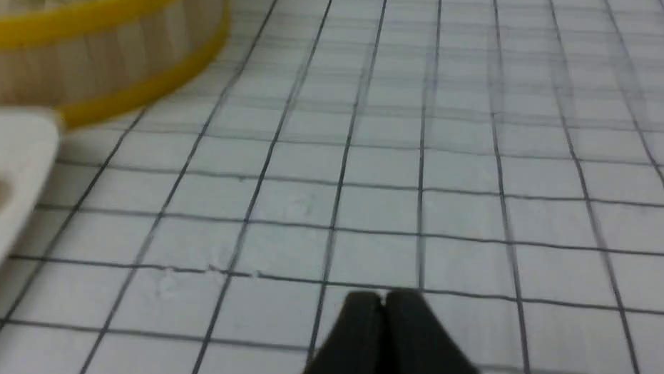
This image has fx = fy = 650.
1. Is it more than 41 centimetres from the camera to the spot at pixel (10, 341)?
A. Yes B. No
B.
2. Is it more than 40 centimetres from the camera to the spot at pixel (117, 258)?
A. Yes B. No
B.
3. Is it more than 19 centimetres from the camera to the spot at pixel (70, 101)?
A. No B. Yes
B.
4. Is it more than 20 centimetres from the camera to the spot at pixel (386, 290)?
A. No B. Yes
B.
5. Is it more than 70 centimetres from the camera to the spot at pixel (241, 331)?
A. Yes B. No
B.
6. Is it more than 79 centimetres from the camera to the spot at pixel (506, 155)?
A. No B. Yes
A.
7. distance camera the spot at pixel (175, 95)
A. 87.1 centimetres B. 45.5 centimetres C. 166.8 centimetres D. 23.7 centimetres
B.
